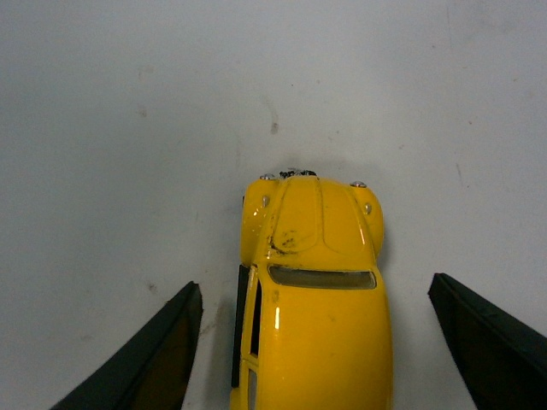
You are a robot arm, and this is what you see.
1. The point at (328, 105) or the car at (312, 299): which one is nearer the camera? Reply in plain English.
Should be the car at (312, 299).
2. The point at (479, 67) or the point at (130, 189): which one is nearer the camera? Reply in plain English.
Should be the point at (130, 189).
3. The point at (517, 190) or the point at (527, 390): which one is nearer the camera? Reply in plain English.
Should be the point at (527, 390).
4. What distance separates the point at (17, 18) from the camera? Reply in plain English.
Close to 15.3 cm.
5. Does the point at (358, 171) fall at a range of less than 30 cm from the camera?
Yep.
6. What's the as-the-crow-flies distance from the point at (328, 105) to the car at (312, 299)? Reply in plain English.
approx 9.9 cm
